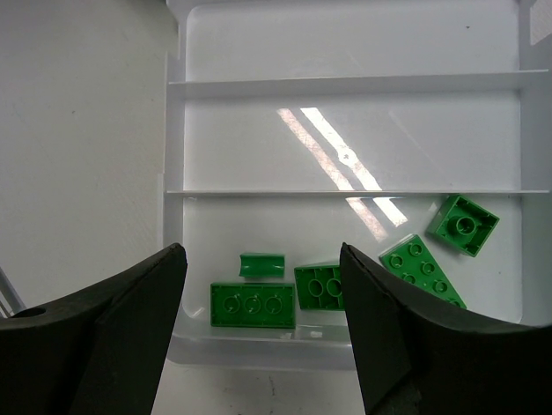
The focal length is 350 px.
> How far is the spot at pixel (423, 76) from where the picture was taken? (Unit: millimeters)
It's roughly 258 mm from the lens.
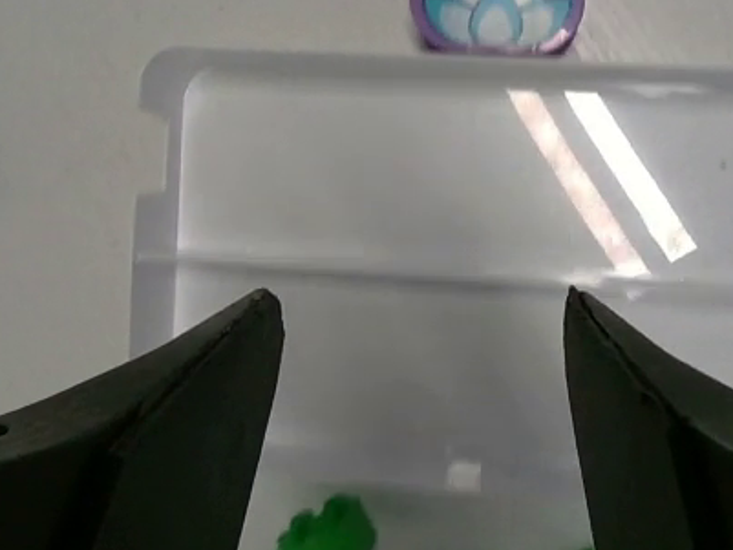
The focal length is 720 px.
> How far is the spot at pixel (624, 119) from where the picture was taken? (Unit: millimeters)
It's roughly 271 mm from the lens.
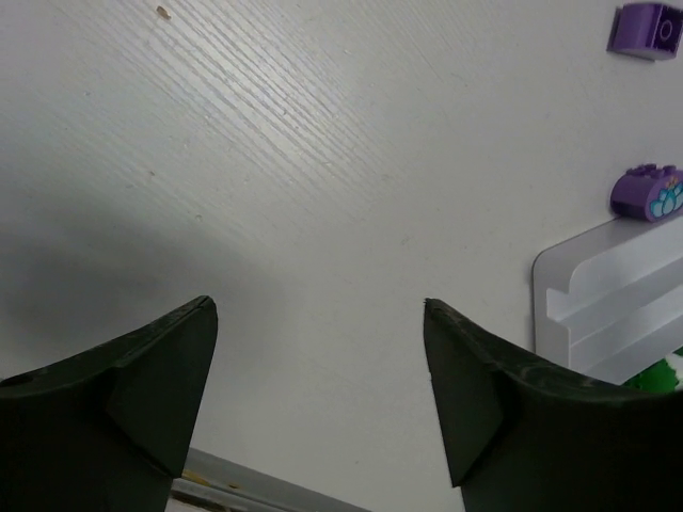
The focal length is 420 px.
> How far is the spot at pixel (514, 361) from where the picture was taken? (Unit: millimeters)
It's roughly 88 mm from the lens.
